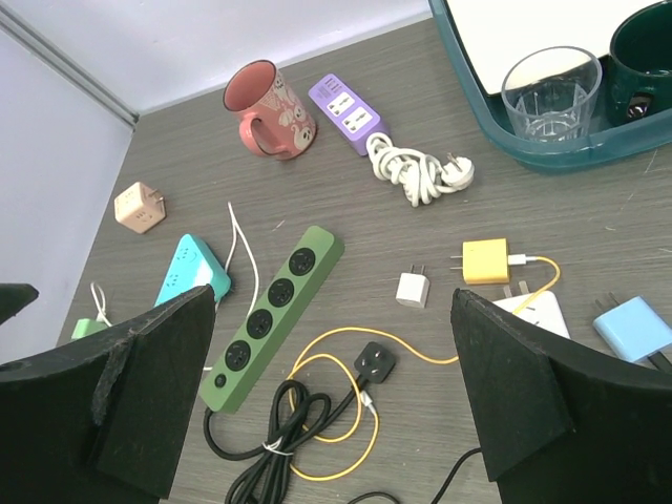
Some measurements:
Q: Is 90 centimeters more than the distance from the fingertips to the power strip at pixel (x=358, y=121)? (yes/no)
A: yes
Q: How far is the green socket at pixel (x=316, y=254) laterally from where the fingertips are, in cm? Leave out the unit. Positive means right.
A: -2.3
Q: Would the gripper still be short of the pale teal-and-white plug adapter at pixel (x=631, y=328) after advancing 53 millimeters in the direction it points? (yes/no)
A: yes
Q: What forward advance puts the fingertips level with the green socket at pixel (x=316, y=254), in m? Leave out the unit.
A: 0.231
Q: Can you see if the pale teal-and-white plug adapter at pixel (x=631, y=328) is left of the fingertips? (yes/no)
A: no
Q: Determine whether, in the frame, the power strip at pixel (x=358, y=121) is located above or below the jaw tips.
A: above
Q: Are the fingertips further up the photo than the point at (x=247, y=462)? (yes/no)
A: yes
